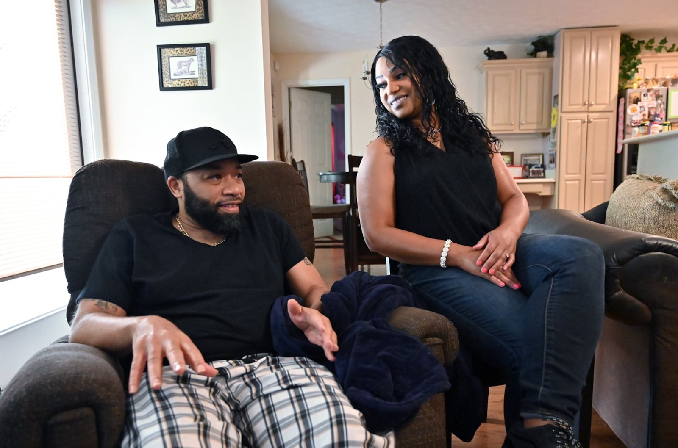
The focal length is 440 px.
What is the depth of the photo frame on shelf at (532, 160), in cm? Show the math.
Endpoints: (520, 160), (543, 159)
True size ≈ 29.7 cm
Apparent size = √((543 - 520)² + (160 - 159)²) = 23 px
Depth = focal length × true size / apparent size = 440 × 29.7 / 23 = 568.2 cm
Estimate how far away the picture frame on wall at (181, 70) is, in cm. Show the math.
Endpoints: (157, 66), (211, 66)
True size ≈ 32.4 cm
Apparent size = 211 - 157 = 54 px
Depth = focal length × true size / apparent size = 440 × 32.4 / 54 = 264.0 cm
